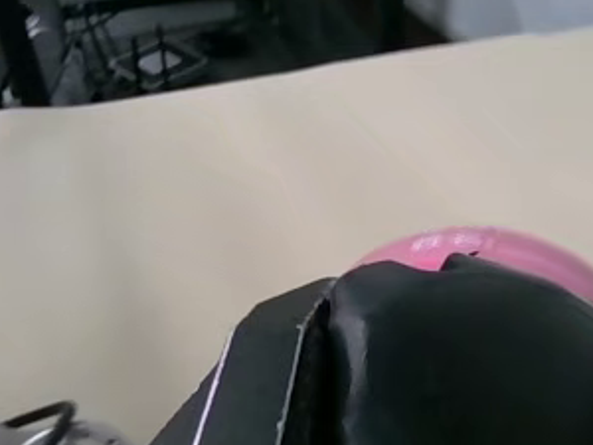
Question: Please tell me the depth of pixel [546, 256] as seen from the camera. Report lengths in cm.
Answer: Close to 31 centimetres.

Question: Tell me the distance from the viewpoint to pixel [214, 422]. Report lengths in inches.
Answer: That's 3 inches.

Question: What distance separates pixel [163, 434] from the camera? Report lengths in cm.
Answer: Roughly 7 centimetres.

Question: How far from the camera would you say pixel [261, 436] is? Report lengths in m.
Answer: That's 0.06 metres.

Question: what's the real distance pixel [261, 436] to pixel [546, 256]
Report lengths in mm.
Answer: Estimated: 267 millimetres.

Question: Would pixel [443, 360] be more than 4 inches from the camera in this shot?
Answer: no

